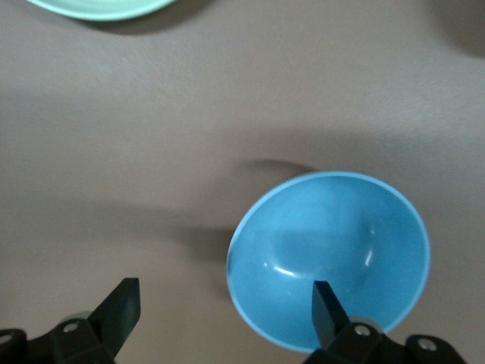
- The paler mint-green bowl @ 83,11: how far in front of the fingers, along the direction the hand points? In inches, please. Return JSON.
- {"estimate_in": 1.5}
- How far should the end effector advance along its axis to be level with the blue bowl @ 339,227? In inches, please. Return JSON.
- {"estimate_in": 3.1}
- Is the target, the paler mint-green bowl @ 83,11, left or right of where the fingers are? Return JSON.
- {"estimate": "left"}
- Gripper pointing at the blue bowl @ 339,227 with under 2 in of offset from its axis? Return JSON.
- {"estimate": false}
